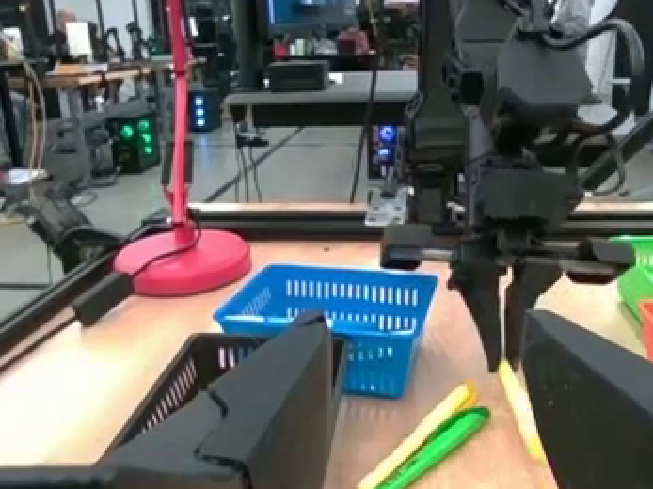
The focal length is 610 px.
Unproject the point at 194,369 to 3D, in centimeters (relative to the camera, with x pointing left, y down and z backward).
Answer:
(8.8, 8.4, -42.0)

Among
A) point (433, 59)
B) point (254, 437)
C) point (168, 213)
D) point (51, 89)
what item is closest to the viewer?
point (254, 437)

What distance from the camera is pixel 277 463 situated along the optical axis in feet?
0.229

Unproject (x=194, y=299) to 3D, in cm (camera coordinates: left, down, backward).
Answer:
(13.1, 5.5, -62.6)

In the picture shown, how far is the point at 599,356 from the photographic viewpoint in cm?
8.3

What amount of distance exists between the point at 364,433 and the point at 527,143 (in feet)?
0.749

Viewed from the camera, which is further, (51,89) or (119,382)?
(51,89)

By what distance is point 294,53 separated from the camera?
47.78 inches

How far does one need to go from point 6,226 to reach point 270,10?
3.254 m

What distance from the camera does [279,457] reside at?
0.231ft

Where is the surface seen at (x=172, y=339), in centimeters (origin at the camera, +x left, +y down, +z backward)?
(13.4, 8.3, -54.9)

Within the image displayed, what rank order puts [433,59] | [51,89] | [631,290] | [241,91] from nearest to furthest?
[631,290], [433,59], [241,91], [51,89]

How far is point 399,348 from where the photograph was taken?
424 mm

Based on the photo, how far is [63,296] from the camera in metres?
0.615

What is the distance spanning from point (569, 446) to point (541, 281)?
358mm

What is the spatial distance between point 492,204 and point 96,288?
393mm

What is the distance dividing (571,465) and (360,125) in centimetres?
106.3

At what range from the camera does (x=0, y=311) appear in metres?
2.619

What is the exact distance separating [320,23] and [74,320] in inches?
37.45

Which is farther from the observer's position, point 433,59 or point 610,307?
point 433,59

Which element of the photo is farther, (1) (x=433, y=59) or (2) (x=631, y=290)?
(1) (x=433, y=59)

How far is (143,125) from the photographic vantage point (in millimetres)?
4993

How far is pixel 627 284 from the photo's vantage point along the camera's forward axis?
0.543m
